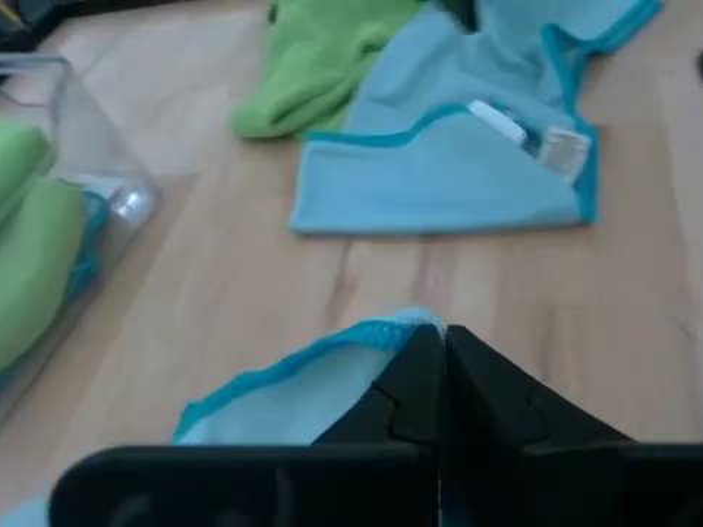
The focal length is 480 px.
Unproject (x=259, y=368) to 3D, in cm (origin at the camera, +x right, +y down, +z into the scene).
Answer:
(-5.0, 5.8, 26.8)

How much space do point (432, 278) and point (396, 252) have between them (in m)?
0.030

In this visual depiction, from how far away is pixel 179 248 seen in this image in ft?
1.131

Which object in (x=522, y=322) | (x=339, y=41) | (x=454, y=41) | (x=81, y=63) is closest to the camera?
(x=522, y=322)

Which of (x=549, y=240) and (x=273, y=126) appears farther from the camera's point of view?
(x=273, y=126)

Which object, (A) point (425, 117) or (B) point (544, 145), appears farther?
(A) point (425, 117)

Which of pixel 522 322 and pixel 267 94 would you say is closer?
pixel 522 322

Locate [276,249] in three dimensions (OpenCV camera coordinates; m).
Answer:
(-0.048, -0.009, 0.316)

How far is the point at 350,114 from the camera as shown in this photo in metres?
0.355

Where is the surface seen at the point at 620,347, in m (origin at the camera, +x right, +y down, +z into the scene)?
(0.127, 0.040, 0.212)

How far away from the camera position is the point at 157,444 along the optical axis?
264 mm

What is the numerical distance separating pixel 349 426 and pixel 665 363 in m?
0.201

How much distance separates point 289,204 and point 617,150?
216mm

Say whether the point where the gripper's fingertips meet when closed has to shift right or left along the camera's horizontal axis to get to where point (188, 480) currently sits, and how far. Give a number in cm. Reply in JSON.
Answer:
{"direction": "left", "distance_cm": 3.3}

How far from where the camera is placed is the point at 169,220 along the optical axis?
0.366m

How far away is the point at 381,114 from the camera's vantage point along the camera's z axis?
346 millimetres

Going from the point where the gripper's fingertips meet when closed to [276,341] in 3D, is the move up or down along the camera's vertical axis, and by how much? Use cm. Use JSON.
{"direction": "down", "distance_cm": 2.5}

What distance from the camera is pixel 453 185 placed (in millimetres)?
287

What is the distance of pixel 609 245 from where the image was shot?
0.242 meters

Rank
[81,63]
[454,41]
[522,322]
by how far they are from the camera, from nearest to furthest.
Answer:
[522,322], [454,41], [81,63]

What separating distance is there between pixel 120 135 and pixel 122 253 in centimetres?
15.3

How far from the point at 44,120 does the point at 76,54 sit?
12.1 centimetres

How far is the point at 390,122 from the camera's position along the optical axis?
340 mm

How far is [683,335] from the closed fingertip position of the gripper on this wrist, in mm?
166

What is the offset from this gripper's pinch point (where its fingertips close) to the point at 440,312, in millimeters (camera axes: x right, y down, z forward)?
(27, 6, 145)

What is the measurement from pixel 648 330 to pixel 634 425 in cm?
4.7

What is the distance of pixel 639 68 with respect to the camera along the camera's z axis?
1.007 ft
